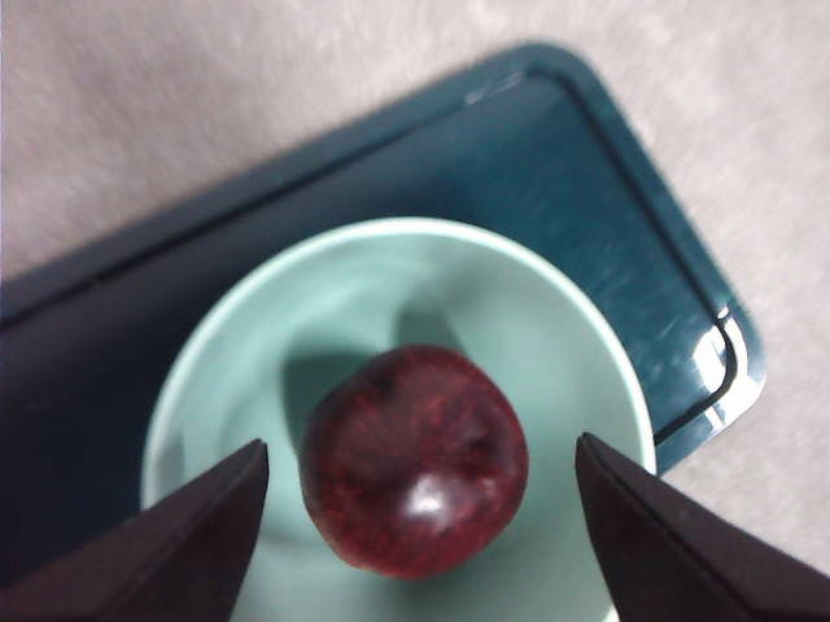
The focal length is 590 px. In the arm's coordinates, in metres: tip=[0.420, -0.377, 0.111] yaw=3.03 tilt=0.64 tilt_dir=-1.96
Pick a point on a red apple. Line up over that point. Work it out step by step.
Red apple: at (413, 452)
Going straight down, the gripper lands at: (415, 454)
Error right in the image ~ 0.000 m
Error up in the image ~ 0.001 m
Image right, in the arm's axes = (cos(yaw), sin(yaw)) = (cos(3.03), sin(3.03)) = (-0.994, 0.111)
Image up, in the arm's axes = (-sin(yaw), cos(yaw)) = (-0.111, -0.994)
Move = error right * image right + error up * image up = 0.000 * (-0.994, 0.111) + 0.001 * (-0.111, -0.994) = (0.000, -0.001) m
New position = tip + move = (0.420, -0.377) + (0.000, -0.001) = (0.420, -0.378) m
Distance to move = sqrt(0.000**2 + (-0.001)**2) = 0.001 m
Lined up already (within 0.02 m)? 0.001 < 0.02, so yes
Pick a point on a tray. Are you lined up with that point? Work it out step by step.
Tray: at (516, 148)
Going straight down, the gripper lands at: (415, 454)
Error right in the image ~ 0.049 m
Error up in the image ~ 0.115 m
Image right, in the arm's axes = (cos(yaw), sin(yaw)) = (cos(3.03), sin(3.03)) = (-0.994, 0.111)
Image up, in the arm's axes = (-sin(yaw), cos(yaw)) = (-0.111, -0.994)
Move = error right * image right + error up * image up = 0.049 * (-0.994, 0.111) + 0.115 * (-0.111, -0.994) = (-0.061, -0.109) m
New position = tip + move = (0.420, -0.377) + (-0.061, -0.109) = (0.359, -0.486) m
Distance to move = sqrt((-0.061)**2 + (-0.109)**2) = 0.125 m
Lined up (within 0.02 m)? 0.125 >= 0.02, so no
